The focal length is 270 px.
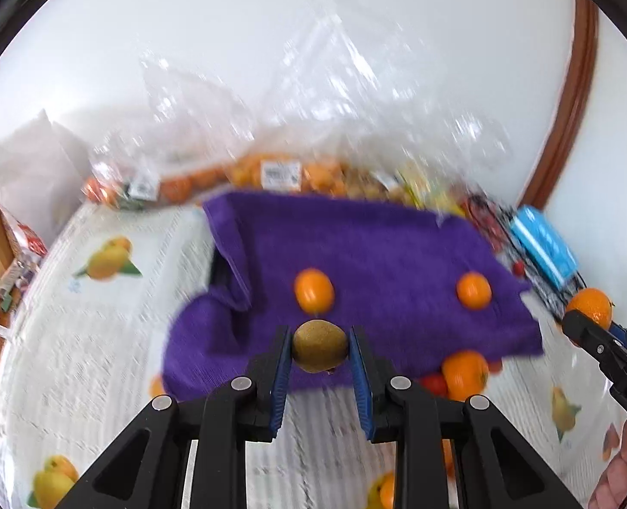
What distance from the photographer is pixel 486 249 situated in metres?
0.30

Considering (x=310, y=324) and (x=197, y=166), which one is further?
(x=197, y=166)

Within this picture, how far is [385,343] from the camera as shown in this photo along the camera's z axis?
0.21 meters

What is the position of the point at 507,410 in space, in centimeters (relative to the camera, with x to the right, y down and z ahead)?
(18.8, 14.9, 16.9)

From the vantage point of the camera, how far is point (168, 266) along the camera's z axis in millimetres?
235

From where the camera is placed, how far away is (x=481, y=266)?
0.30m

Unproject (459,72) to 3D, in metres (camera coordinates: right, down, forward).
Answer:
(0.275, -0.355, 0.358)

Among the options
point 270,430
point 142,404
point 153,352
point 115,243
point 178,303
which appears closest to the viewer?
point 270,430

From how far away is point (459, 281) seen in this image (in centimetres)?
29.1

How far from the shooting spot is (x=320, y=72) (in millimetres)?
196

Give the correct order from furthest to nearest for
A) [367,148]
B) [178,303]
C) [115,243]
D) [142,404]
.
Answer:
1. [367,148]
2. [115,243]
3. [178,303]
4. [142,404]

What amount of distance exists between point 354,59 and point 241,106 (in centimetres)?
11.6

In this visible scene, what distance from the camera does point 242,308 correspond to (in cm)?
18.4

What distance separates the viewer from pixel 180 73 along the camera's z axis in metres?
0.20

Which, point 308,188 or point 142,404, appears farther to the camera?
point 308,188

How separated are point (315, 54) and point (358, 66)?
55 millimetres

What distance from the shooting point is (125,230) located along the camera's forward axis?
0.853 feet

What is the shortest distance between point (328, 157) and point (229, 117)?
0.15 meters

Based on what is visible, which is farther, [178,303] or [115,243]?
[115,243]

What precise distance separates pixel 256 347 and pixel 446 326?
0.606ft

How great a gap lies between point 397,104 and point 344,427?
28.0 cm

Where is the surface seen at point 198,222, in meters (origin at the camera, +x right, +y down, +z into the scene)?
(-0.137, -0.039, 0.291)

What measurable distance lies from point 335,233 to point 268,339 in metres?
0.16
